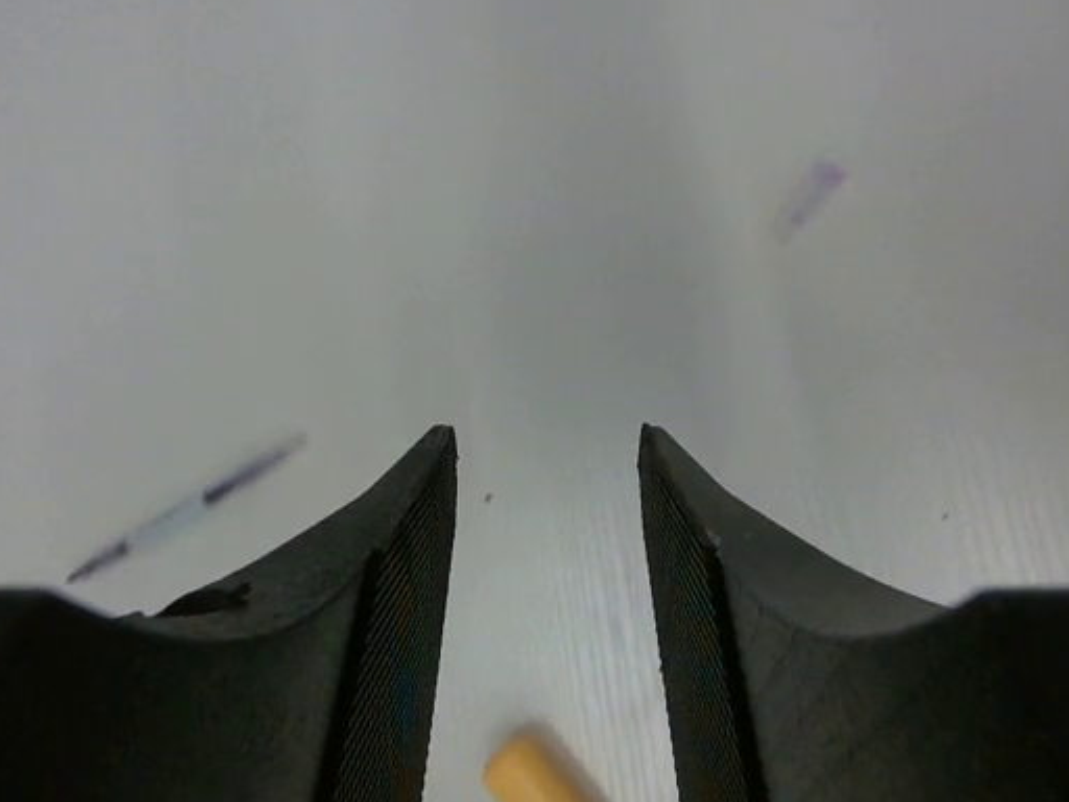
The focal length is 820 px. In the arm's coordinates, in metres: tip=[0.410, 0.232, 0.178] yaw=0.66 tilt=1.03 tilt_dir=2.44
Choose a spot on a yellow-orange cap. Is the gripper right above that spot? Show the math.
Yellow-orange cap: pixel (541, 798)
Going straight down, the gripper lands at: (695, 447)
Gap right in the picture ≈ -0.058 m
Gap up in the picture ≈ -0.127 m
Picture right, in the arm's axes = (cos(yaw), sin(yaw)) = (cos(0.66), sin(0.66)) = (0.790, 0.613)
Picture up, in the arm's axes = (-sin(yaw), cos(yaw)) = (-0.613, 0.790)
Move = gap right * picture right + gap up * picture up = -0.058 * (0.790, 0.613) + (-0.127) * (-0.613, 0.790) = (0.032, -0.136) m
Goal = tip + move = (0.410, 0.232) + (0.032, -0.136) = (0.442, 0.096) m
Distance to move = sqrt(0.032^2 + (-0.136)^2) = 0.140 m
Lined up (within 0.02 m)? 0.140 >= 0.02, so no
